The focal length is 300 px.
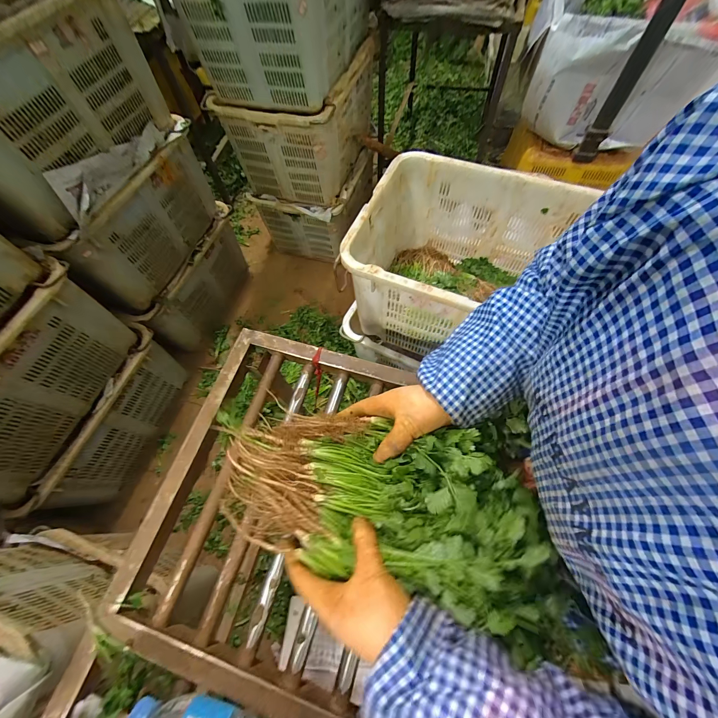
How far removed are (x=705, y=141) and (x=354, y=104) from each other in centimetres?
139.5

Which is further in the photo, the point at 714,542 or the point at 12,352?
the point at 12,352

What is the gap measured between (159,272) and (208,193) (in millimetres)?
416

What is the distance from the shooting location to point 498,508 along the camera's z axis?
1.068 ft

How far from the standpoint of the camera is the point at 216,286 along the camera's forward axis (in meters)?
1.402

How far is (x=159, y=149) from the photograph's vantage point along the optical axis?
37.56 inches

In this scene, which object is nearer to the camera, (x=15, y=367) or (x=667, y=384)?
(x=667, y=384)

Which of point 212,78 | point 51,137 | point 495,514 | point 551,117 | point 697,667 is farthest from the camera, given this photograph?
point 551,117

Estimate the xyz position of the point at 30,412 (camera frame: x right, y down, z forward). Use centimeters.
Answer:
(-89.8, 14.5, 82.3)

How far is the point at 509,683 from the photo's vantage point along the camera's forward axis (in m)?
0.213

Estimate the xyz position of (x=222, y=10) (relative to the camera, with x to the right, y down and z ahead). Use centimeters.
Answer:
(-37.4, -95.6, 82.5)

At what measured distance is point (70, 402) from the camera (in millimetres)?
920

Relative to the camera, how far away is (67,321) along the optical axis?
2.748 feet

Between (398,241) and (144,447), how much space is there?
1294 millimetres

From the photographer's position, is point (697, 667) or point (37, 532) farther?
point (37, 532)

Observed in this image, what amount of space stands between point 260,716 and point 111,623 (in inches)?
8.26

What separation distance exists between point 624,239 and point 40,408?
126.2cm

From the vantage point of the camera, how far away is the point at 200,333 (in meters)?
1.384

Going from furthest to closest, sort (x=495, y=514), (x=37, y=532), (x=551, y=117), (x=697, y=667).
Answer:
(x=551, y=117), (x=37, y=532), (x=495, y=514), (x=697, y=667)

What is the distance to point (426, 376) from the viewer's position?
1.187ft

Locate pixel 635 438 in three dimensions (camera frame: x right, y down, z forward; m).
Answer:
(0.151, 0.044, 0.165)

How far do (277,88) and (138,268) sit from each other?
742 millimetres

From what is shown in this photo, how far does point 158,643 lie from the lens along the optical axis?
0.358 meters
